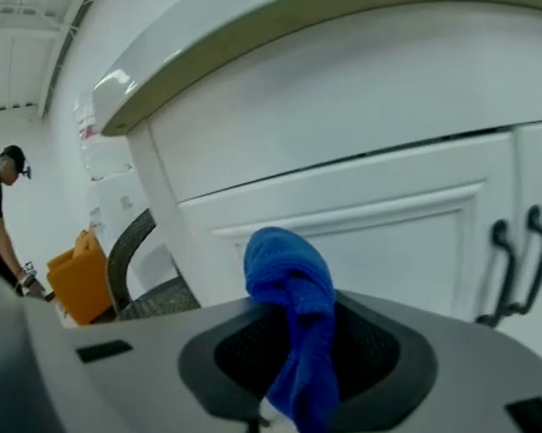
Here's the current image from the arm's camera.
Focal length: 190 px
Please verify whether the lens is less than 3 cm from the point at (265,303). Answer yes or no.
no
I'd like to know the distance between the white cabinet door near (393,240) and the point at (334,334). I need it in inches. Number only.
3.5
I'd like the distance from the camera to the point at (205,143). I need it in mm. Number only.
150
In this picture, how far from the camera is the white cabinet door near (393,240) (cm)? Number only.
12.2
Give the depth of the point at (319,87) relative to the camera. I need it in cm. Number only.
10.1
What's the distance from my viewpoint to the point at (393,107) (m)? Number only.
0.088
